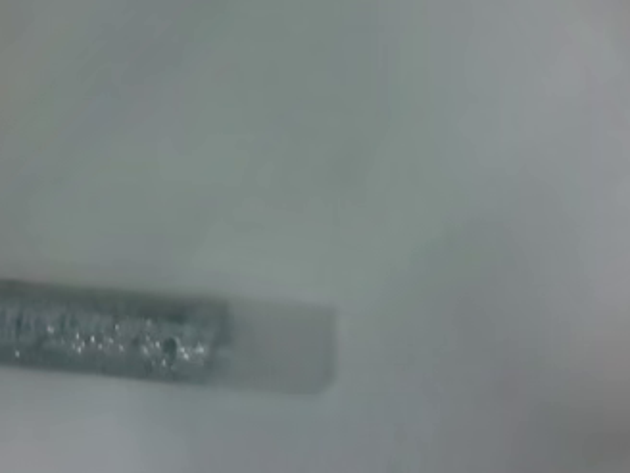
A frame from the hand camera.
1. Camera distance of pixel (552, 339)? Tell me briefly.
Pixel (552, 339) is at a depth of 7.8in.
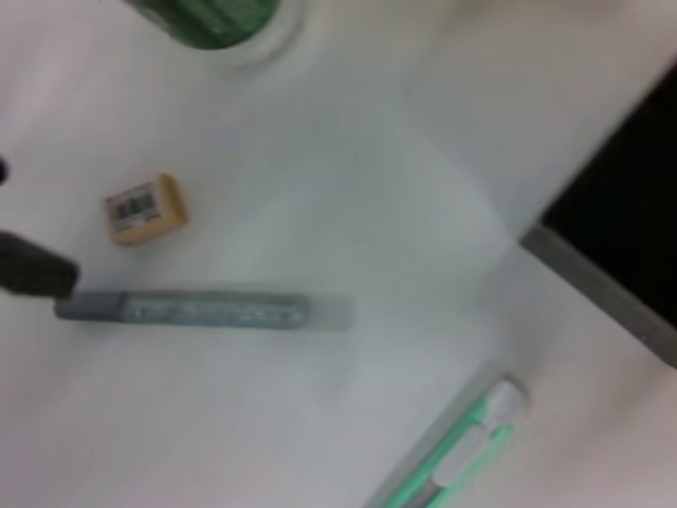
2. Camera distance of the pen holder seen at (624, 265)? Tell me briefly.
The pen holder seen at (624, 265) is at a depth of 5.8in.
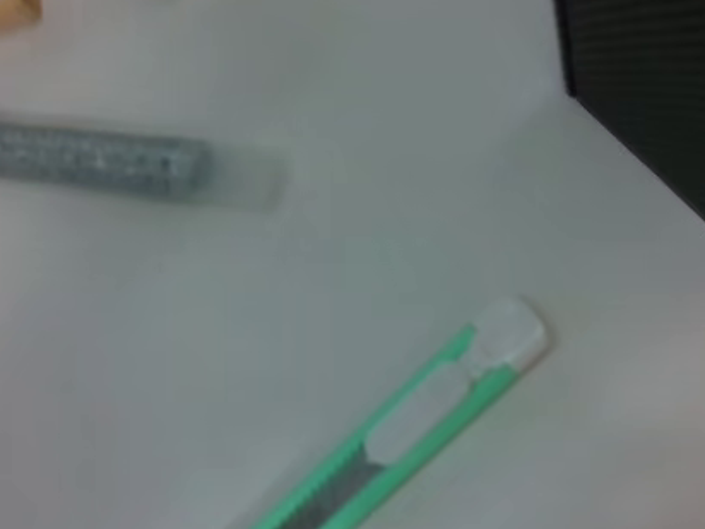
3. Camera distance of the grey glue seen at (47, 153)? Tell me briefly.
The grey glue seen at (47, 153) is at a depth of 10.3in.
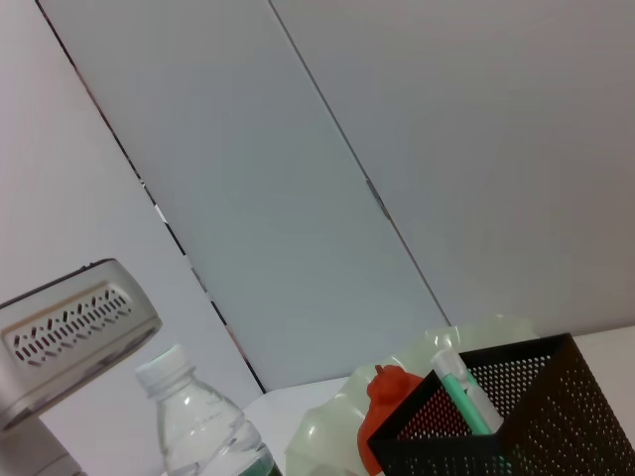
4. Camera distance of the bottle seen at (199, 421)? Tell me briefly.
The bottle seen at (199, 421) is at a depth of 14.5in.
